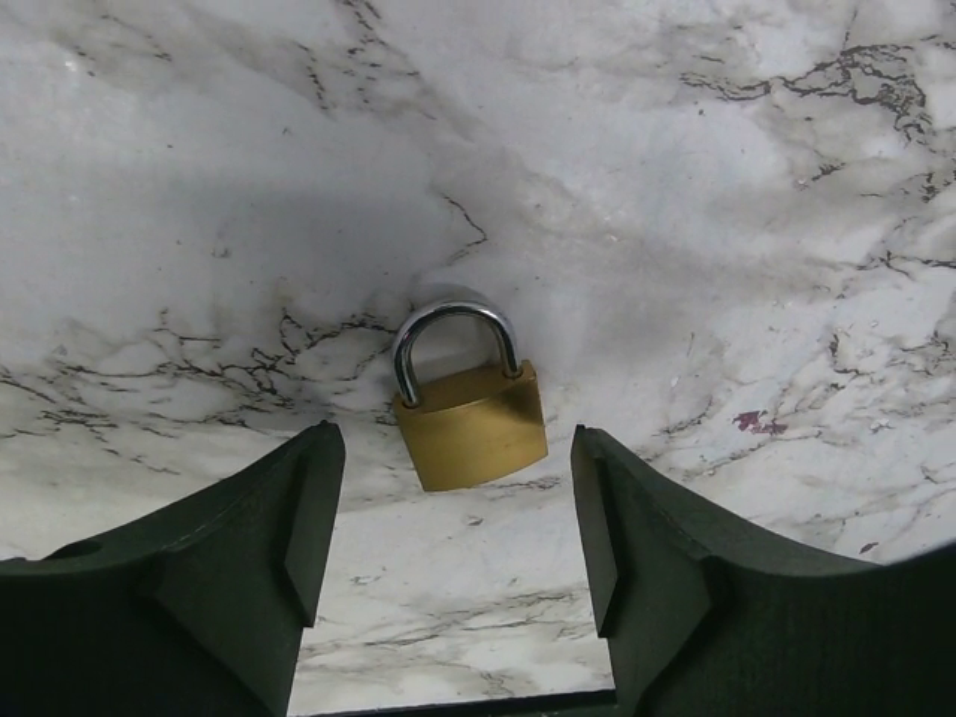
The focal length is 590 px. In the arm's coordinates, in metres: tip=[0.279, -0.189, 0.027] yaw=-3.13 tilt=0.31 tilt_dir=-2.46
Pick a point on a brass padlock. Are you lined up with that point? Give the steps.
Brass padlock: at (472, 424)
Spot straight below the gripper: (456, 439)
Gap right in the image ~ 0.005 m
Gap up in the image ~ 0.004 m
Image right, in the arm's axes = (cos(yaw), sin(yaw)) = (cos(-3.13), sin(-3.13)) = (-1.000, -0.012)
Image up, in the arm's axes = (-sin(yaw), cos(yaw)) = (0.012, -1.000)
Move = gap right * image right + gap up * image up = 0.005 * (-1.000, -0.012) + 0.004 * (0.012, -1.000) = (-0.005, -0.004) m
New position = tip + move = (0.279, -0.189) + (-0.005, -0.004) = (0.274, -0.193) m
Length of the move = sqrt((-0.005)**2 + (-0.004)**2) = 0.006 m
Lined up (within 0.02 m)? 0.006 < 0.02, so yes
